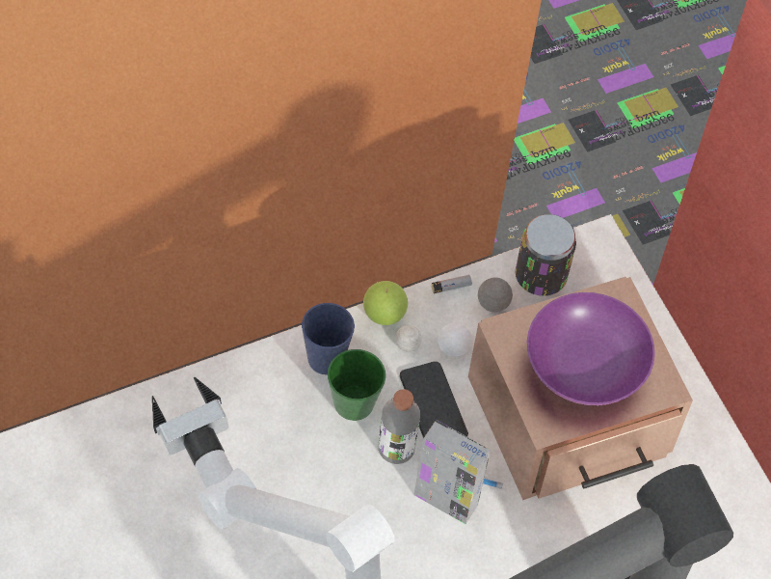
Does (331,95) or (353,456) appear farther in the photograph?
(331,95)

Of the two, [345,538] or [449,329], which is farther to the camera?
[449,329]

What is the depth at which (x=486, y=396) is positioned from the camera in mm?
3180

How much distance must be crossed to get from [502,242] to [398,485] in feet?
3.586

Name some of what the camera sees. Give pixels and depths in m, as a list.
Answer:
- bottle (399, 427): 3.065 m
- box (451, 471): 3.005 m

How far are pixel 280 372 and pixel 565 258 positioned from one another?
0.490m

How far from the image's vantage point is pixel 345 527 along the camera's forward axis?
8.726 ft

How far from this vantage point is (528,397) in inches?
119.84

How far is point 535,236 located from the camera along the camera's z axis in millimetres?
3250

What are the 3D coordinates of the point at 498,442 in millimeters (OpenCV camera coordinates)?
(178, 240, 3186)

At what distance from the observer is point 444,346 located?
3.237 meters

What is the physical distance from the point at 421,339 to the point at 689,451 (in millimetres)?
460

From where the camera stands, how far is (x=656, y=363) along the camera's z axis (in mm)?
3087

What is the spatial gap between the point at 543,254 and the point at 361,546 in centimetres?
75.9

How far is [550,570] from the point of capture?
2.571m

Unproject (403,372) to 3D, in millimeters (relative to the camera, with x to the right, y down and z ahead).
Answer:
(28, 133, 3240)

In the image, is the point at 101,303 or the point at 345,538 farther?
the point at 101,303

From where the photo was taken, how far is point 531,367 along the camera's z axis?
10.075ft
